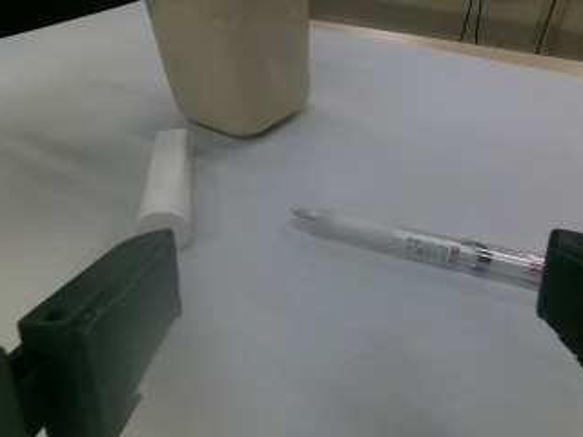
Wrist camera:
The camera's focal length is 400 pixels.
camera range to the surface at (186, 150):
9.2 inches
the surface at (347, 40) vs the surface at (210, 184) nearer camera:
the surface at (210, 184)
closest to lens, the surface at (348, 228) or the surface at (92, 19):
the surface at (348, 228)
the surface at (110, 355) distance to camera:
2.6 inches
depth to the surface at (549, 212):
7.7 inches
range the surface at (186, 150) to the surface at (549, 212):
7.9 inches
